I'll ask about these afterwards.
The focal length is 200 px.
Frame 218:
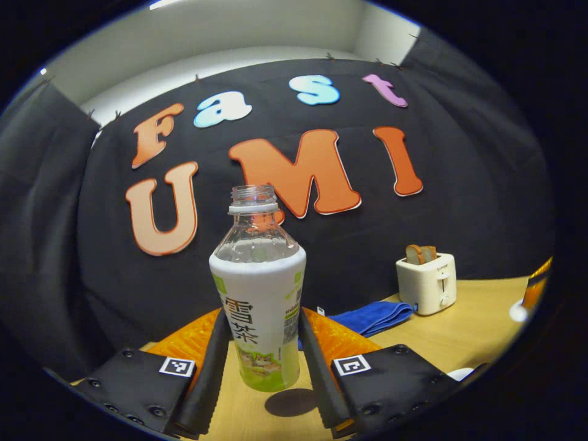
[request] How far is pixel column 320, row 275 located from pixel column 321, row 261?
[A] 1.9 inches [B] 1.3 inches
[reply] A
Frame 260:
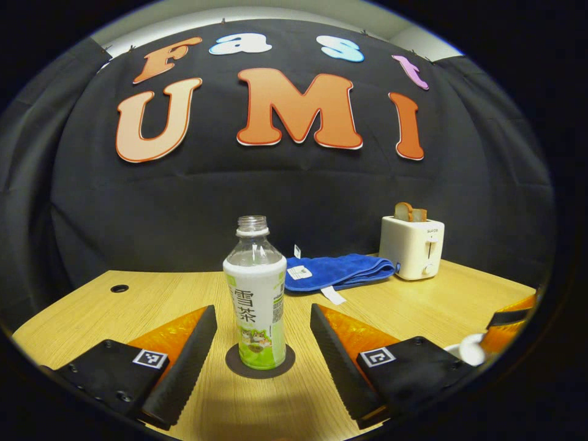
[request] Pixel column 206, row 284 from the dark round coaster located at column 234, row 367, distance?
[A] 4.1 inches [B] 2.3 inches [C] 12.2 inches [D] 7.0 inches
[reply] C
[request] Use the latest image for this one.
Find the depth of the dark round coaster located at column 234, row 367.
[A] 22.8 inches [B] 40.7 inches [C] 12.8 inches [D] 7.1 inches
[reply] D
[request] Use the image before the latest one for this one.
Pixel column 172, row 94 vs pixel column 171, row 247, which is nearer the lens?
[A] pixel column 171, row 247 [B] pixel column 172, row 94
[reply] A
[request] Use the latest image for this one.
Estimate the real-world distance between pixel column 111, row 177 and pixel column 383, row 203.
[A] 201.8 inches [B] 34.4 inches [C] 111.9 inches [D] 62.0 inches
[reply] B
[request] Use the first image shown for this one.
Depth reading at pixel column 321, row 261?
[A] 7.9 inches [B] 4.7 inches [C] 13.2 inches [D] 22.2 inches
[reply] D
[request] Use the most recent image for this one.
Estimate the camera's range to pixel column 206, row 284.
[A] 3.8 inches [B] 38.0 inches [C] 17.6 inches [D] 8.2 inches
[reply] C
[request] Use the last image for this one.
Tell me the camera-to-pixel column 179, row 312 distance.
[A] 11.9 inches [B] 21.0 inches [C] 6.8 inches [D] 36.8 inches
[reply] A
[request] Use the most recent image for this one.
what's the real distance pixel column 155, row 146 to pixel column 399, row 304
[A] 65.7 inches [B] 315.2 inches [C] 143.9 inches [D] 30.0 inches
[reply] D
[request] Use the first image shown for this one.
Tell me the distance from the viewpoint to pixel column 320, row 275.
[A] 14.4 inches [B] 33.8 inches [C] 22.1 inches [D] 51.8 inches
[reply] C
